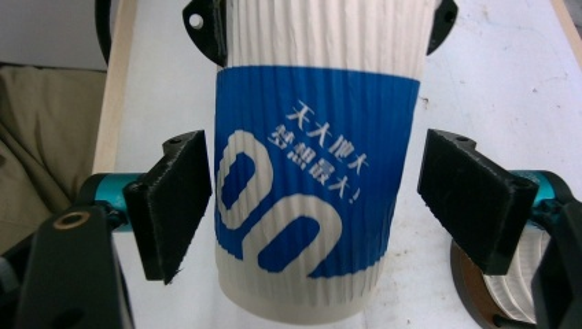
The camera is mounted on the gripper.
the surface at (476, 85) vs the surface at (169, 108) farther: the surface at (476, 85)
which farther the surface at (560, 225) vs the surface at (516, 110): the surface at (516, 110)
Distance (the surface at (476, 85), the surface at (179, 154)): 33.3 cm
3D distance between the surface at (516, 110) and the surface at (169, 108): 34.3 cm
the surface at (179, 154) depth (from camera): 8.1 cm
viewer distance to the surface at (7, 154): 24.4 cm
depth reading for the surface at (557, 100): 33.8 cm
